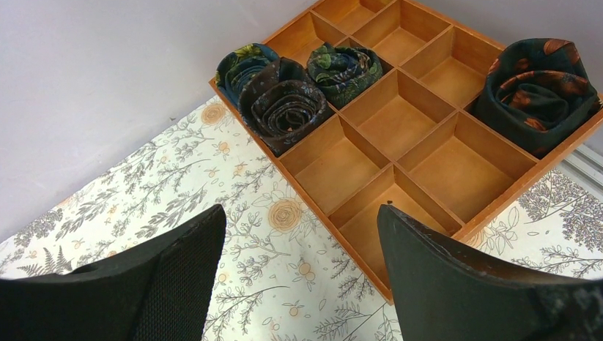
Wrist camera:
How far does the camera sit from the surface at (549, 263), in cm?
26.8 cm
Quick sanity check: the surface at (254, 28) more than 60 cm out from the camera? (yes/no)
no
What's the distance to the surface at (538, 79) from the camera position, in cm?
28.5 cm
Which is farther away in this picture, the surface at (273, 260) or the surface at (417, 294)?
the surface at (273, 260)
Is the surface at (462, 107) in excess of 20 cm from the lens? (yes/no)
yes
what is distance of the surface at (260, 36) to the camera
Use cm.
46.2 cm
